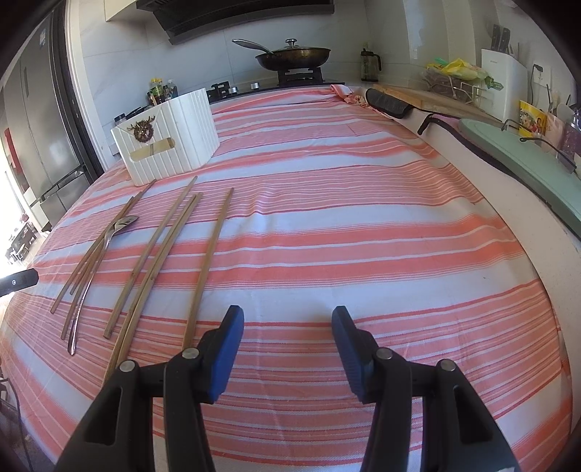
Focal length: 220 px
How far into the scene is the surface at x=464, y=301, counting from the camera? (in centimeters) roughly 11 centimeters
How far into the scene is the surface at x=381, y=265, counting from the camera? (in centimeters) roughly 14 centimeters
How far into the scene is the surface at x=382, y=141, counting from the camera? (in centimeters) roughly 28 centimeters
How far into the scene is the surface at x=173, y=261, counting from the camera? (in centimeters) roughly 18 centimeters
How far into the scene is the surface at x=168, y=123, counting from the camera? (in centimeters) roughly 25 centimeters
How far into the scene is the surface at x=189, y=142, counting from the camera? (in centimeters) roughly 28 centimeters
